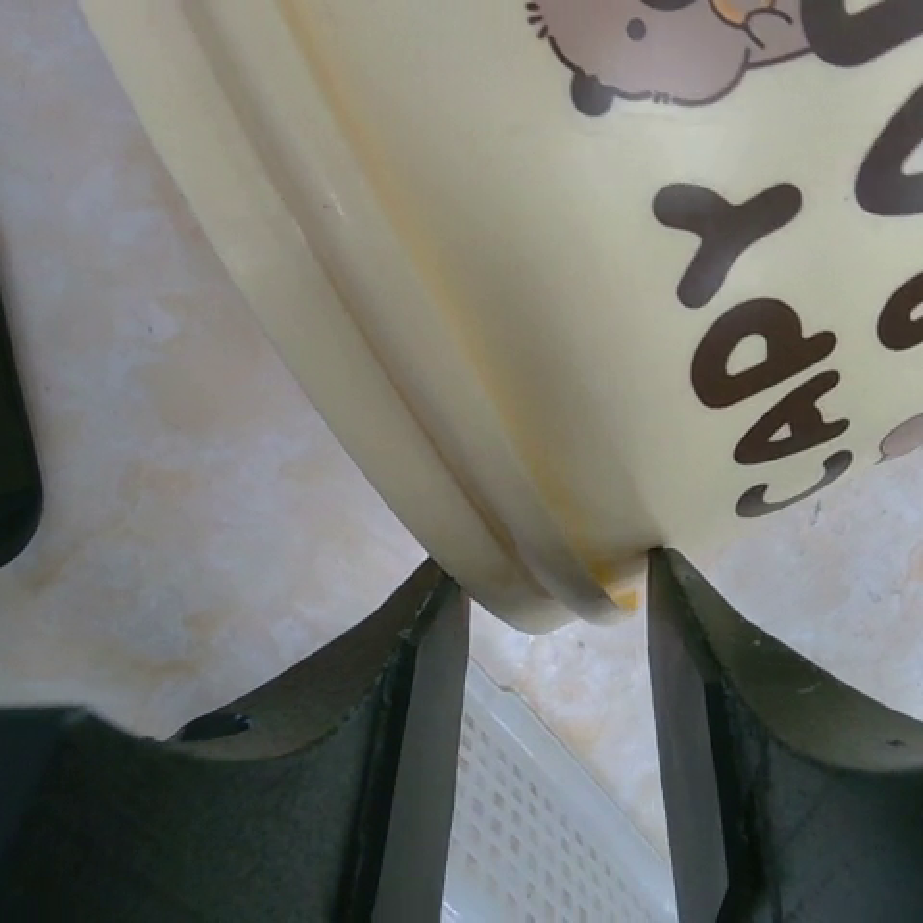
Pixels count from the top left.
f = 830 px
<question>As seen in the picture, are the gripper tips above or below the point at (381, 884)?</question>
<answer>Above</answer>
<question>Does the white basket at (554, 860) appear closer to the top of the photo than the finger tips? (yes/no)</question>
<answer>No</answer>
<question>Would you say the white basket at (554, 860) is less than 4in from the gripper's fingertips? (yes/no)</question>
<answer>No</answer>
